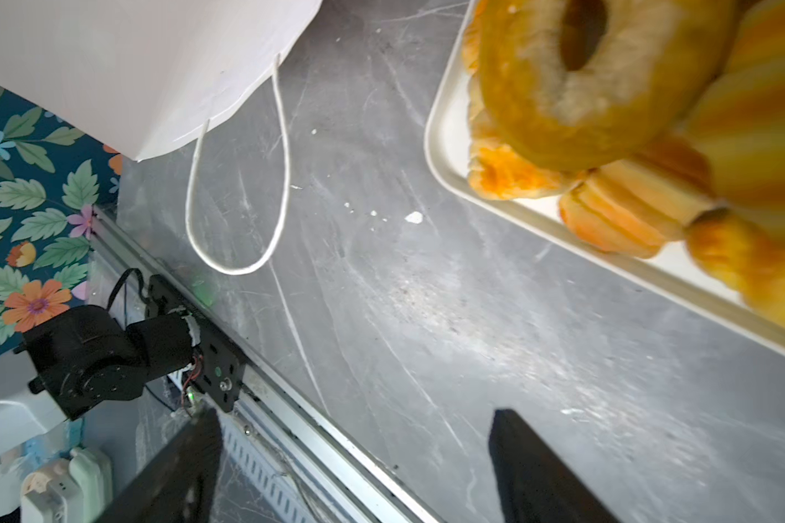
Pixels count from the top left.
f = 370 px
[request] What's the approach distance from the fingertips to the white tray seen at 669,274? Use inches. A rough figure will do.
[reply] The white tray seen at 669,274 lies ahead of the gripper tips, along the gripper axis, by 4 in.
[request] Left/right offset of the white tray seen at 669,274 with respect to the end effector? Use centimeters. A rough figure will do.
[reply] Measured left/right from the fingertips, the white tray seen at 669,274 sits 16 cm right.
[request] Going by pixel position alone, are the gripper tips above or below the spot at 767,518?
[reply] The gripper tips appear above the spot at 767,518 in the shot.
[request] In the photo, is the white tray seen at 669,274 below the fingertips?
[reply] No.
